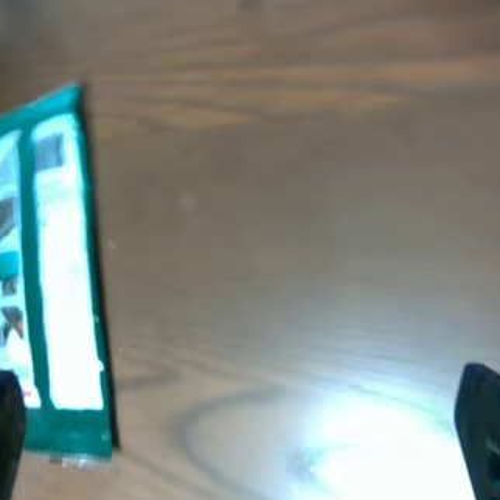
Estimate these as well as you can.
- the green-edged pack at (x=41, y=224) forward offset from the jaw tips along the gripper's axis: 31.5 centimetres.
- lateral correction for the green-edged pack at (x=41, y=224): Left.
